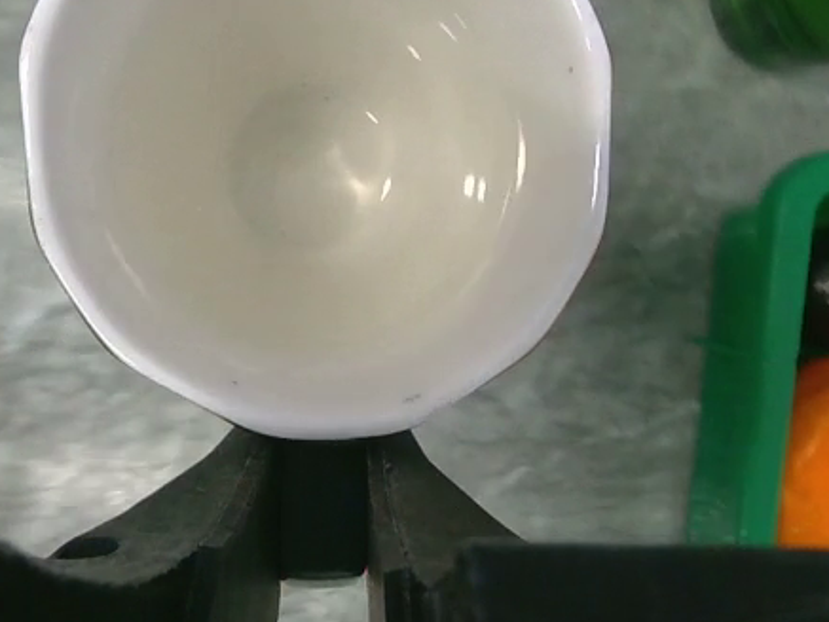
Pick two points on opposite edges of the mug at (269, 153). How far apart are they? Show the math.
Actual span ≈ 7.7 cm
Endpoints: (27, 153), (607, 153)
Apparent span = 607 − 27 = 580 px
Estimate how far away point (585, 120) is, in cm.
10.0
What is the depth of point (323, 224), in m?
0.125
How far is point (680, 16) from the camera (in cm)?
26.9
